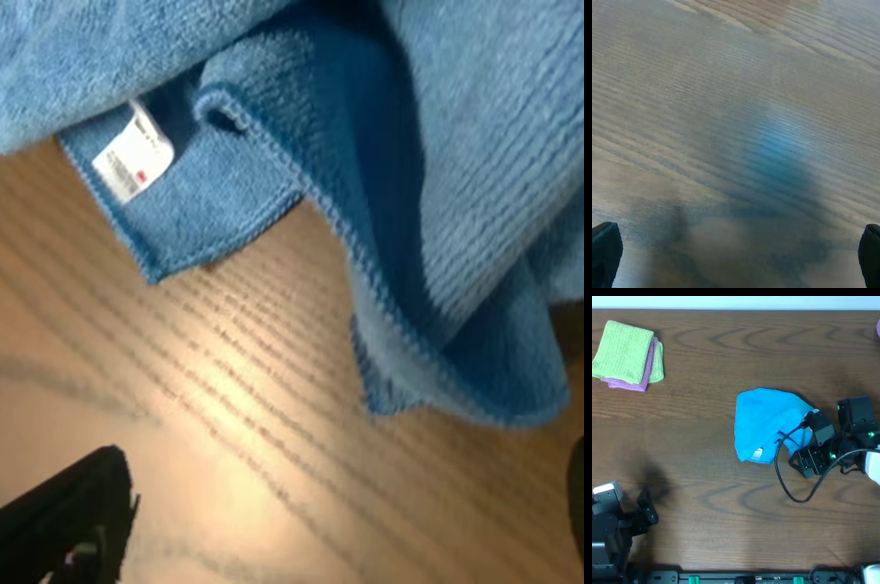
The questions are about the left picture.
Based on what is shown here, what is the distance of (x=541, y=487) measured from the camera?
0.435 feet

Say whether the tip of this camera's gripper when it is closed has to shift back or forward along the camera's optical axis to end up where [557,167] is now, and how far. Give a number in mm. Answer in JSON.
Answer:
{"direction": "back", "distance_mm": 19}

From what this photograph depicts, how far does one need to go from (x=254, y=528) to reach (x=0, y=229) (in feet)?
0.449

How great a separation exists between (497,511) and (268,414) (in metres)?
0.070

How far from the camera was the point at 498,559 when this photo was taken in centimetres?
13.7

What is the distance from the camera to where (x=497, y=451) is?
13.6cm

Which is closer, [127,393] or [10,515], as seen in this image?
[10,515]

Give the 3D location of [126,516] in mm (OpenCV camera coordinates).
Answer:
(-30, 41, 98)

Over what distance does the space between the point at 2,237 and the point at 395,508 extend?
16.3 centimetres

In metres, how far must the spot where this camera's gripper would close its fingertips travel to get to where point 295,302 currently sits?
0.069

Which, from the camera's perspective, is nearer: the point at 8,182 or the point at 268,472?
the point at 268,472

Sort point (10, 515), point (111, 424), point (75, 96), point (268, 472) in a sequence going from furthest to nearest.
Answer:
1. point (111, 424)
2. point (268, 472)
3. point (75, 96)
4. point (10, 515)

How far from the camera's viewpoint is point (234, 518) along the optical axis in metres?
0.167

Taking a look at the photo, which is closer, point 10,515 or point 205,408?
point 10,515

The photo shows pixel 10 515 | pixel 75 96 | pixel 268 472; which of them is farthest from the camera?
pixel 268 472

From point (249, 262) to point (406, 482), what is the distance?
79 millimetres

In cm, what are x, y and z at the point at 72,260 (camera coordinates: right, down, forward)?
(-7.4, -1.1, 18.6)

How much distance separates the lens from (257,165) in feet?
0.509

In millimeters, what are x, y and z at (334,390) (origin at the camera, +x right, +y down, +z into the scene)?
(13, 28, 153)

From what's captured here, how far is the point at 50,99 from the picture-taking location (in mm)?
139

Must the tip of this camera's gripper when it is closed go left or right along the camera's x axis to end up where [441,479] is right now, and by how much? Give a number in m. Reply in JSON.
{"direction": "right", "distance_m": 0.033}

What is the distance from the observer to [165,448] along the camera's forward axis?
17.5 centimetres

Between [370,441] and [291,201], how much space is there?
0.073 metres

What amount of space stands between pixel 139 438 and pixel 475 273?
133mm

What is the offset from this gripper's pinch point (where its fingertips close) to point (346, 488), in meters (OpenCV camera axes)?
(0.008, 0.023, 0.058)

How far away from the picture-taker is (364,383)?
147mm

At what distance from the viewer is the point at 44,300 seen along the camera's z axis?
19.1 cm
